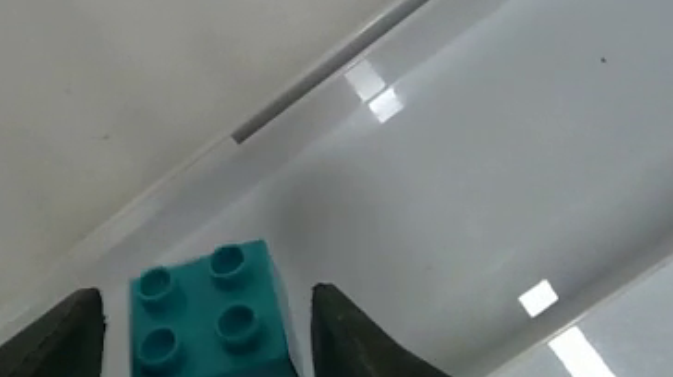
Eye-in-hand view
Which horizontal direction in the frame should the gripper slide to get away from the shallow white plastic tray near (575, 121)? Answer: left
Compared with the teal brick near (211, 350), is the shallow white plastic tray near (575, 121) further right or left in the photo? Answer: right
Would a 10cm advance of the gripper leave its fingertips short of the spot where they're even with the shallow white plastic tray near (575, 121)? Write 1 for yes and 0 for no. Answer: 0
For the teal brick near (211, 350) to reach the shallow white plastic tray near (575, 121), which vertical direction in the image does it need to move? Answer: up
